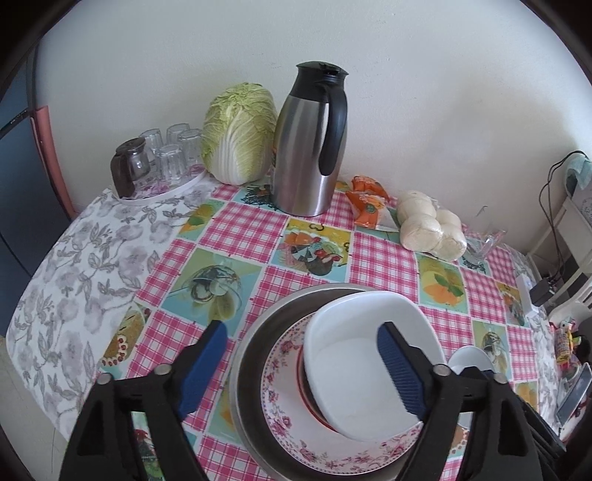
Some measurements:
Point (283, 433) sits 16.0 centimetres from the camera.
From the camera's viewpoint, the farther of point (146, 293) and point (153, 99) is point (153, 99).
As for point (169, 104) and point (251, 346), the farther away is point (169, 104).
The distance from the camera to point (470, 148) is 39.0 centimetres.
